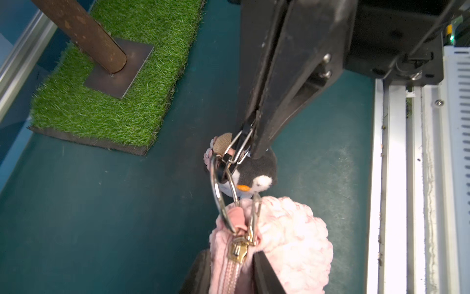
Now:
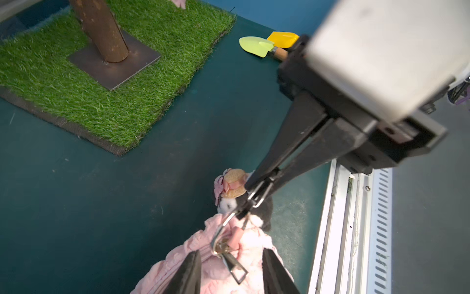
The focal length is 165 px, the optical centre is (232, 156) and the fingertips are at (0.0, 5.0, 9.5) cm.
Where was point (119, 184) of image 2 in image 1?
[149, 181]
